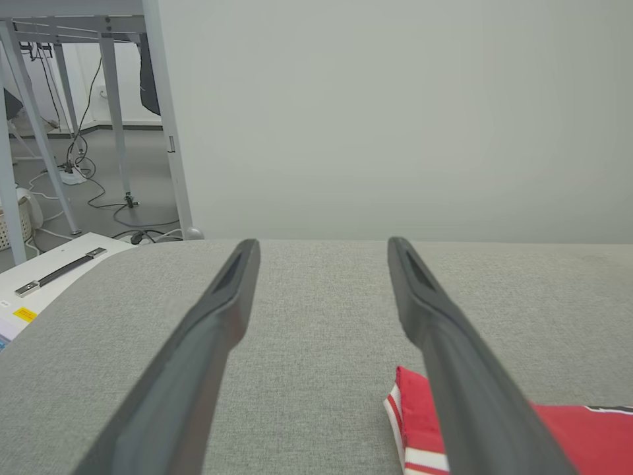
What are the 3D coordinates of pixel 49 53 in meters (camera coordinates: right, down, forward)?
(-1.416, -0.979, 1.583)

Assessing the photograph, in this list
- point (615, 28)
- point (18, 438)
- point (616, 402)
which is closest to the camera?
point (18, 438)

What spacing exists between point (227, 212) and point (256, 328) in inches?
16.54

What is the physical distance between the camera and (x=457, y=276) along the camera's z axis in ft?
1.230

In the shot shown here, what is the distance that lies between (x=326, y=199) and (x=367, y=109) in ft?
0.606

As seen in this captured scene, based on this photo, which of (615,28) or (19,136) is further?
(19,136)

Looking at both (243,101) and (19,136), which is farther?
(19,136)

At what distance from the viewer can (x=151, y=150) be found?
6.636 feet

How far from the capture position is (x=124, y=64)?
201.8 centimetres

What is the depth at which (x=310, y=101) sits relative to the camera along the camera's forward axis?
1.809 ft

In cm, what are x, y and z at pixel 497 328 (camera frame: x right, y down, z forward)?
(16.6, 8.4, 29.9)

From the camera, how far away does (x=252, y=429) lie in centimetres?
21.7

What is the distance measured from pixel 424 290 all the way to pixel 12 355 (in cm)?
36.2

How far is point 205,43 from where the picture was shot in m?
0.515

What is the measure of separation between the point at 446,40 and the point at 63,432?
0.648 m

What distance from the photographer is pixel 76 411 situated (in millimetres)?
223

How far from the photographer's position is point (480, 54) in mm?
502

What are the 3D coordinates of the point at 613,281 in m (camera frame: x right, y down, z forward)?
(0.350, 0.052, 0.374)

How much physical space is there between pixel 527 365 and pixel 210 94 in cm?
58.4

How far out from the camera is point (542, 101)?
529mm

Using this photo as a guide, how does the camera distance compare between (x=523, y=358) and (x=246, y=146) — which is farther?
(x=246, y=146)

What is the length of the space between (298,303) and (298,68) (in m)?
0.403

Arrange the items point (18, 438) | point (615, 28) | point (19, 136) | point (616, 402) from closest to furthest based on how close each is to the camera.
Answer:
point (18, 438), point (616, 402), point (615, 28), point (19, 136)
